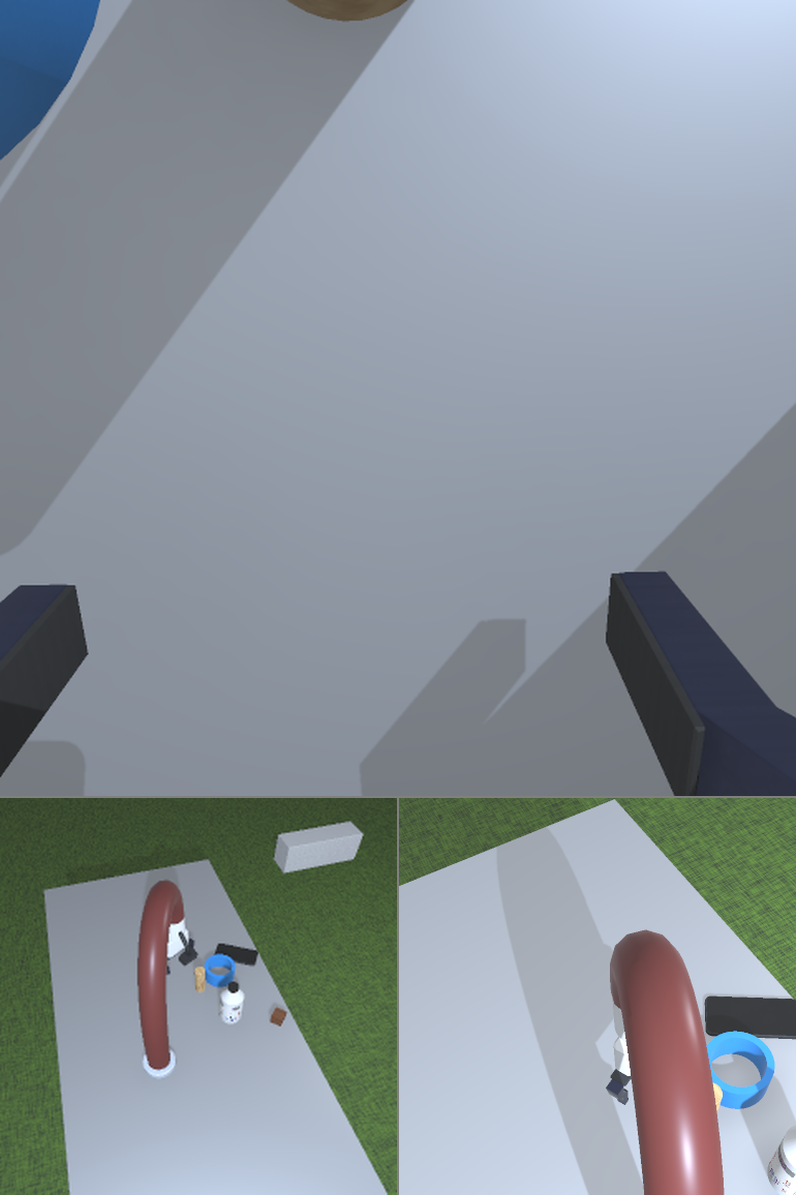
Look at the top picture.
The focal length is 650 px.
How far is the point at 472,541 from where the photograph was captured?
12.2 cm

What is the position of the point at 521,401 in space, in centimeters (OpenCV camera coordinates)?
(2.2, 0.1, 11.4)

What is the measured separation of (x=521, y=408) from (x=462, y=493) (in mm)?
19

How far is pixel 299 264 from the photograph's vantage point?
4.28 inches

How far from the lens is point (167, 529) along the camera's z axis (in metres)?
0.122

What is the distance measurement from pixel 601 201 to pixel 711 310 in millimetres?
27

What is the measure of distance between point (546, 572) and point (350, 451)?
0.044m

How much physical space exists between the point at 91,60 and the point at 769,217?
0.110 metres

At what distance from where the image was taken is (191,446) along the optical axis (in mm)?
118

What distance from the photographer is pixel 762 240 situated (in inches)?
4.18

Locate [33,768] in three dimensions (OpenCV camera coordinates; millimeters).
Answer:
(-74, 76, 137)

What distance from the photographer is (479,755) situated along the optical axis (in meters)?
0.134

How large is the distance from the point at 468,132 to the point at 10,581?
115mm

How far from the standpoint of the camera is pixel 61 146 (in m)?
0.105

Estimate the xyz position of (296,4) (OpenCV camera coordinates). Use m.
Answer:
(-0.015, -0.058, 0.097)

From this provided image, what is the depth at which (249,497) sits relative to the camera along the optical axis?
120mm

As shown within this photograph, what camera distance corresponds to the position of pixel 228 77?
102mm
